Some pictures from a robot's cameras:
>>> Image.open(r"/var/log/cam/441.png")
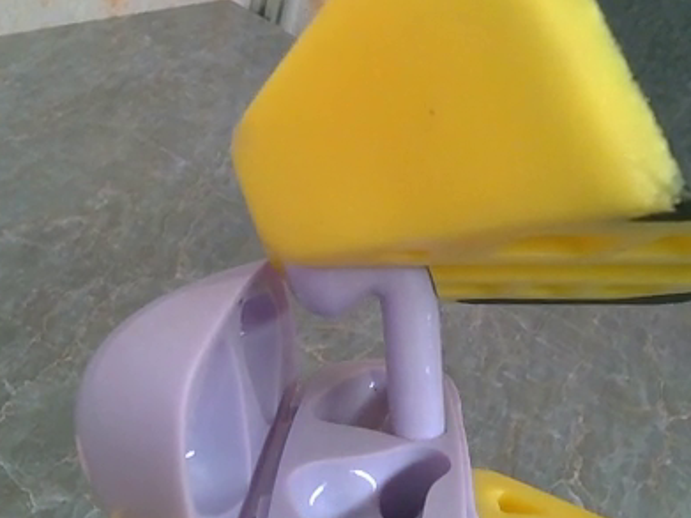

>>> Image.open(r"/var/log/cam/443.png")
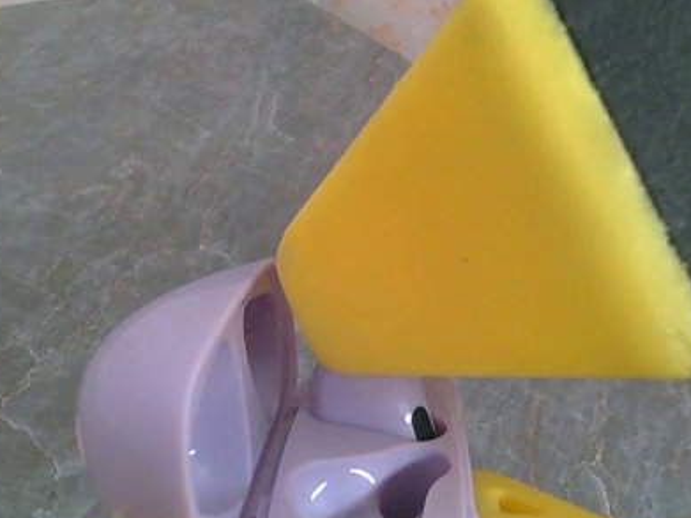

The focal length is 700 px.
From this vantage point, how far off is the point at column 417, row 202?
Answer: 6.1 cm.
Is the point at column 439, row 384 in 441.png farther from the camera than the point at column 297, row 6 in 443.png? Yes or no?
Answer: No.
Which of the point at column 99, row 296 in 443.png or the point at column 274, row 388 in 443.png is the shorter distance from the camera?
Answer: The point at column 274, row 388 in 443.png.
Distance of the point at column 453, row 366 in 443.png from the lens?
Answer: 6.3 cm.
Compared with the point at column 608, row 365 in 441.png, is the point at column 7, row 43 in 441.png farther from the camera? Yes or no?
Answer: Yes.
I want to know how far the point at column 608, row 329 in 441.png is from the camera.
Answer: 48.2 cm.
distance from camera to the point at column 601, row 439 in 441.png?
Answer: 39.7 cm.
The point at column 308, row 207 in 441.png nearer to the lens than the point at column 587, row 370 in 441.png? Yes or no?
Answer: Yes.
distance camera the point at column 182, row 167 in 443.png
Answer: 45.6 cm.
